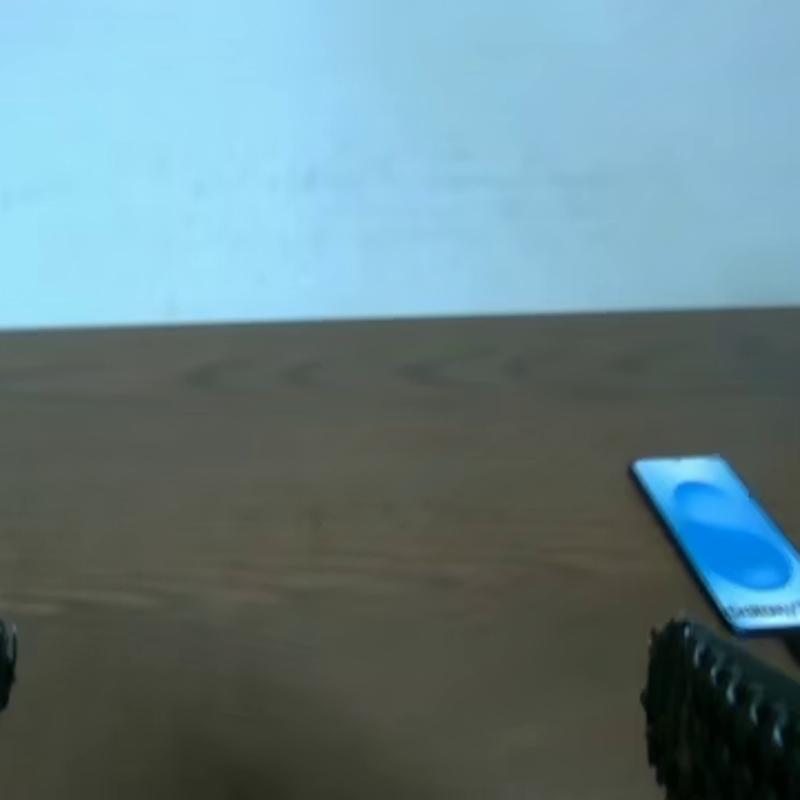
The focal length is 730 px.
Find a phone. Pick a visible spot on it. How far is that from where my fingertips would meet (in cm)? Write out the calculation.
Where the fingertips would meet: at (321, 656), depth: about 9.5 cm
Phone: at (770, 596), depth: about 44.3 cm
Ahead = object depth - fingertip depth = 44.3 - 9.5 = 34.8 cm
Right of the fingertips: about 27.4 cm
Down from the fingertips: about 8.8 cm
Distance = sqrt(ahead^2 + right^2 + down^2) = sqrt(34.8^2 + 27.4^2 + 8.8^2) = 45.2 cm
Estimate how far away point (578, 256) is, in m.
0.722
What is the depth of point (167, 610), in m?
0.430
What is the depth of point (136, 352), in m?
0.663
